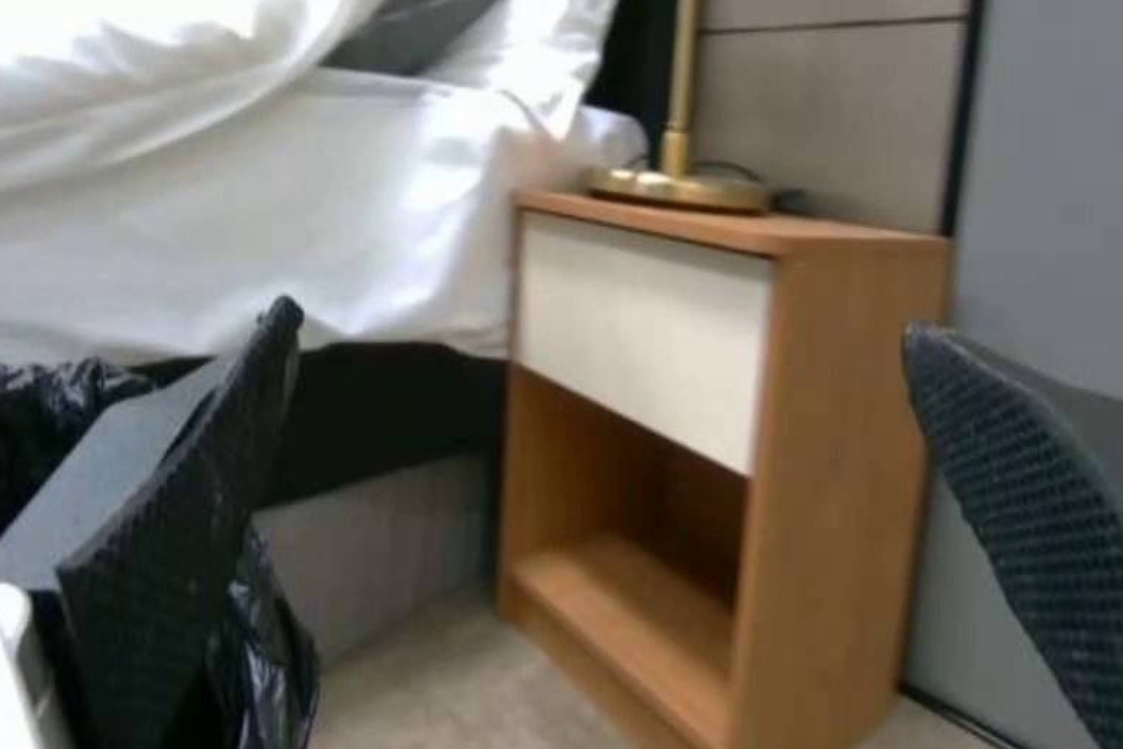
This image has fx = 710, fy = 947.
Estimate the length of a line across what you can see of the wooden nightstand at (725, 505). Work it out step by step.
Physical span ≈ 47.0 cm
Edges: (505, 482), (916, 525)
Span in pixels = sqrt((916 - 505)^2 + (525 - 482)^2) = 413 px
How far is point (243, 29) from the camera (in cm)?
56.9
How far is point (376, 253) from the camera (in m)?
0.697
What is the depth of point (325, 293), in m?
0.665
